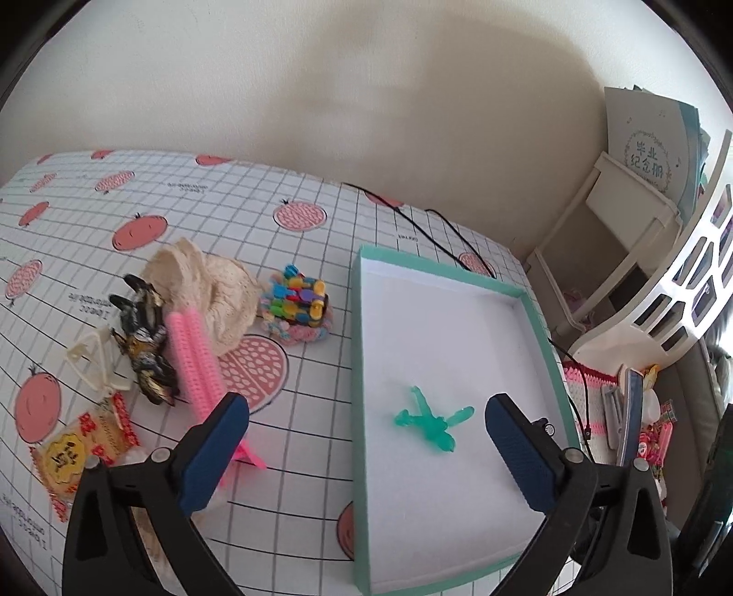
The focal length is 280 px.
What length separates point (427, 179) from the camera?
463 mm

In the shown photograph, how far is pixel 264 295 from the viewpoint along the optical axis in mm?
213

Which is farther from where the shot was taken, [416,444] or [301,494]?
[416,444]

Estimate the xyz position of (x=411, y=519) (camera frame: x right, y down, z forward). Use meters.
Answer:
(0.032, 0.141, 0.156)

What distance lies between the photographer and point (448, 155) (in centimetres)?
42.4

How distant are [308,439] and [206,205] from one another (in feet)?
0.96

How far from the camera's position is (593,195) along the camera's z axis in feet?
1.20

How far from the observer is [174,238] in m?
0.24

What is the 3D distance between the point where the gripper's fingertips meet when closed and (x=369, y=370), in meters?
0.09

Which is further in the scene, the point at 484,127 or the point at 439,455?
the point at 484,127

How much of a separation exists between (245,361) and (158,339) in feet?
0.22

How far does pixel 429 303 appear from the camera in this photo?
0.963ft

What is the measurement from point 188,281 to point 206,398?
7.7 cm

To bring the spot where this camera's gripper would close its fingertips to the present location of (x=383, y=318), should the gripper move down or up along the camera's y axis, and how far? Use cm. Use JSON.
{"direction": "up", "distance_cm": 3.1}

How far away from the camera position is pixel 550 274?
1.495 ft

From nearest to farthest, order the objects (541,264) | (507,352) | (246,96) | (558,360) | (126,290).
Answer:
(126,290)
(507,352)
(558,360)
(246,96)
(541,264)

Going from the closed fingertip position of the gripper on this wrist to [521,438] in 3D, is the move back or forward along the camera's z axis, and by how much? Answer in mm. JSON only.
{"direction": "back", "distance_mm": 55}

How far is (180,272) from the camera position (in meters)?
0.16

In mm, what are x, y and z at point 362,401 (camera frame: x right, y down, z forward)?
(-1, 57, 178)

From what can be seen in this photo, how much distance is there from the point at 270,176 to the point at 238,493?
398mm

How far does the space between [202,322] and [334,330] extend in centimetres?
11.4

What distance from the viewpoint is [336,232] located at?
1.073ft

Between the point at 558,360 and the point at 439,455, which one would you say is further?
the point at 558,360

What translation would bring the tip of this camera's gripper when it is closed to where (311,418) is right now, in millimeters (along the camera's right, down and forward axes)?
(-37, 38, 55)

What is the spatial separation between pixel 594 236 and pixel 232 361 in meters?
0.69

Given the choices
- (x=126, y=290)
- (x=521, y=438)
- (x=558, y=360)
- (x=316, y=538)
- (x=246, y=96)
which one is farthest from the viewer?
(x=246, y=96)

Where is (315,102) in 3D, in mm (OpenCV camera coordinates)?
(-82, -353, 366)
